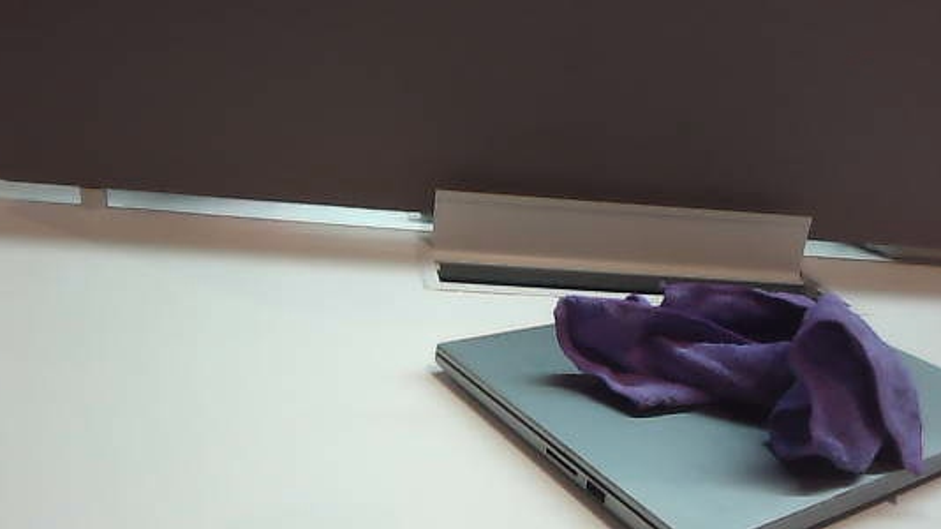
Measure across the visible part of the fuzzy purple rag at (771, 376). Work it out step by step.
True size ≈ 19.5 cm
Edges: (568, 357), (916, 391)
Apparent size = sqrt((916 - 568)^2 + (391 - 357)^2) = 350 px
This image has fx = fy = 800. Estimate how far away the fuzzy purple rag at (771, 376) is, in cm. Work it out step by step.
Depth = focal length * true size / apparent size = 800 * 19.5 / 350 = 44.6 cm
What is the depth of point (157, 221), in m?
0.74
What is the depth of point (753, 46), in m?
0.72
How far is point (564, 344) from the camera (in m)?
0.48
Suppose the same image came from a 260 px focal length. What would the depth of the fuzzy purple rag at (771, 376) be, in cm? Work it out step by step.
Depth = focal length * true size / apparent size = 260 * 19.5 / 350 = 14.5 cm
